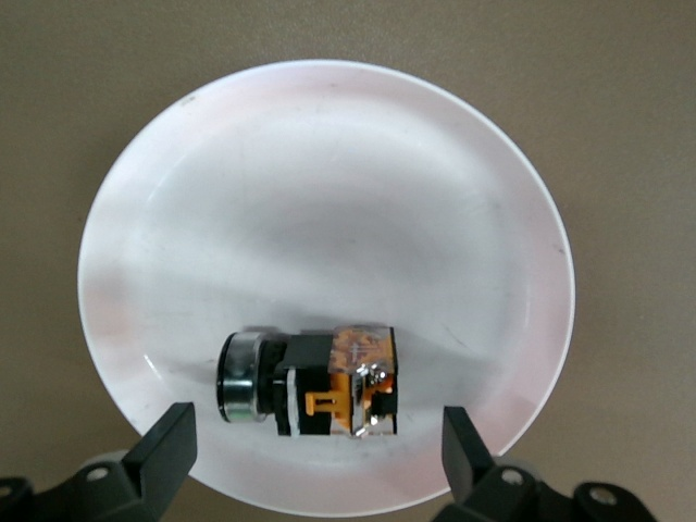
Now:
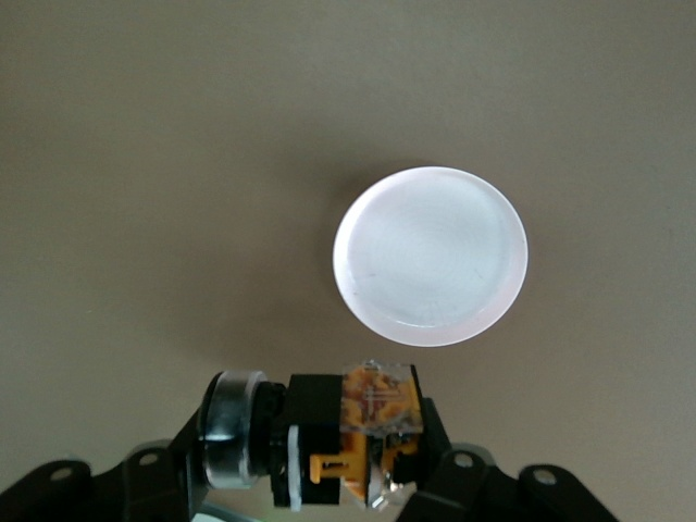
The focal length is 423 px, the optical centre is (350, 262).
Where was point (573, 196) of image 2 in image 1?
[670, 126]
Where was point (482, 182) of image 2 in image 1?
[437, 97]
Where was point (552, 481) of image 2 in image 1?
on the gripper
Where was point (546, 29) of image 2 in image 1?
out of view
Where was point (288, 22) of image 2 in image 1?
out of view
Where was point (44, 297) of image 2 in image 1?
out of view
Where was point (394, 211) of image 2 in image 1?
[227, 204]
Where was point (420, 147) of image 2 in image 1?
[267, 27]
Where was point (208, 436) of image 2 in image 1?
on the gripper
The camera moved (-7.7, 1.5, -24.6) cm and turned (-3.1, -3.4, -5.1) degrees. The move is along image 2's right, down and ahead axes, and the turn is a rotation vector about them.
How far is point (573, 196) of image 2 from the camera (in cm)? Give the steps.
Match in image 1: (670, 126)
Lens distortion: small
With the camera's turn undone = (670, 126) rotated by (3.1, 3.4, 5.1) degrees = (731, 125)
Disparity in x = 731 - 573 = 158 px
Pixels from centre = 731 - 350 = 381 px
Depth = (focal length × move right - pixels from centre × move ahead) / disparity = (423 × (-7.7) - 381 × (-24.6)) / 158 = (-3257.1 - (-9372.6)) / 158 = 6115.5 / 158 = 38.7 cm
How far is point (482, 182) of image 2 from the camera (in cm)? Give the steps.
Match in image 1: (437, 97)
Lens distortion: small
With the camera's turn undone = (437, 97) rotated by (3.1, 3.4, 5.1) degrees = (482, 77)
Disparity in y = 77 - 182 = -105 px
Pixels from centre = 77 - 262 = -185 px
Depth = (focal length × move down - pixels from centre × move ahead) / disparity = (423 × 1.5 - (-185) × (-24.6)) / (-105) = (634.5 - 4551) / (-105) = -3916.5 / (-105) = 37.3 cm
